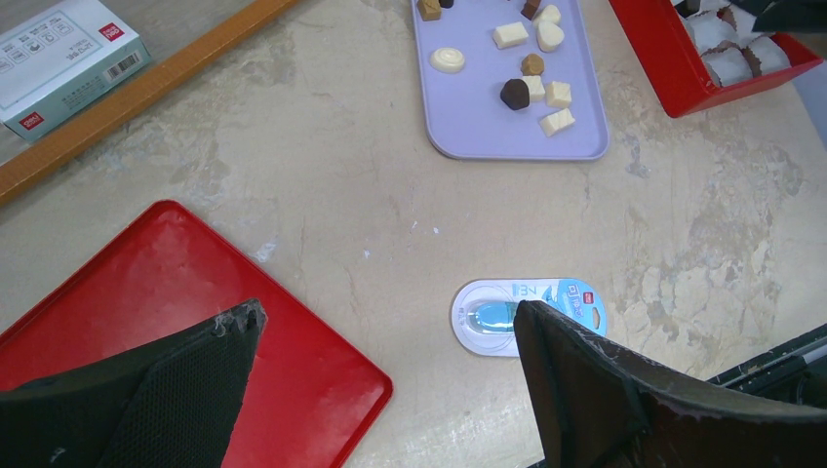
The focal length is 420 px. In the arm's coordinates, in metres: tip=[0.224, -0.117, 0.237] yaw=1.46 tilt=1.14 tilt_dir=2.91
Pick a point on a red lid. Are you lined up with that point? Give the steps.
Red lid: at (175, 292)
Where the gripper would land if lowered straight down: (342, 342)
Error right in the picture ≈ -0.133 m
Error up in the picture ≈ 0.036 m
Picture right, in the arm's axes = (cos(yaw), sin(yaw)) = (cos(1.46), sin(1.46)) = (0.111, 0.994)
Picture up, in the arm's axes = (-sin(yaw), cos(yaw)) = (-0.994, 0.111)
Move = error right · picture right + error up · picture up = -0.133 · (0.111, 0.994) + 0.036 · (-0.994, 0.111) = (-0.051, -0.128) m
Goal = tip + move = (0.224, -0.117) + (-0.051, -0.128) = (0.173, -0.245) m
Length of the move = √((-0.051)² + (-0.128)²) = 0.138 m
Lined up (within 0.02 m)? 0.138 ≥ 0.02, so no
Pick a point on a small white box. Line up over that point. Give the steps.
Small white box: at (59, 45)
Where the gripper would land if lowered straight down: (342, 342)
Error right in the picture ≈ -0.222 m
Error up in the picture ≈ 0.204 m
Picture right, in the arm's axes = (cos(yaw), sin(yaw)) = (cos(1.46), sin(1.46)) = (0.111, 0.994)
Picture up, in the arm's axes = (-sin(yaw), cos(yaw)) = (-0.994, 0.111)
Move = error right · picture right + error up · picture up = -0.222 · (0.111, 0.994) + 0.204 · (-0.994, 0.111) = (-0.227, -0.198) m
Goal = tip + move = (0.224, -0.117) + (-0.227, -0.198) = (-0.003, -0.315) m
Length of the move = √((-0.227)² + (-0.198)²) = 0.301 m
Lined up already (within 0.02 m)? 0.301 ≥ 0.02, so no
